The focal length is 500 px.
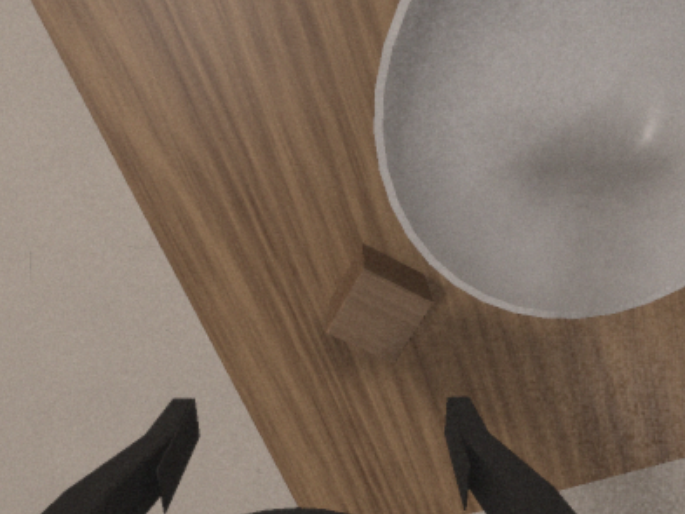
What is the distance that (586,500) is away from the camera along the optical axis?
0.992 ft

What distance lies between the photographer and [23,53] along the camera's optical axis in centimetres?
22.2

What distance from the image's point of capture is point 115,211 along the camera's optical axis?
0.805 ft

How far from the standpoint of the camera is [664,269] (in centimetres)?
19.9

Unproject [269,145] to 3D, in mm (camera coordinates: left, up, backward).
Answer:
(32, 50, -231)

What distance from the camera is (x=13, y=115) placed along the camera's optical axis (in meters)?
0.231

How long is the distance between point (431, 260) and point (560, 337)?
0.381 ft

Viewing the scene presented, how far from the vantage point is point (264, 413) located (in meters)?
0.282

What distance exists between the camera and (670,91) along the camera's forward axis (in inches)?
8.21

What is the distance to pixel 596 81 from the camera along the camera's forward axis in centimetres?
21.4

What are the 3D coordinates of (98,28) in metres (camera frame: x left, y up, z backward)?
(0.100, 0.094, -0.217)

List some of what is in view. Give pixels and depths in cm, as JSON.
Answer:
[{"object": "block", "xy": [379, 304], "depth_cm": 21.8}, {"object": "bowl", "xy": [605, 79], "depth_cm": 21.4}]
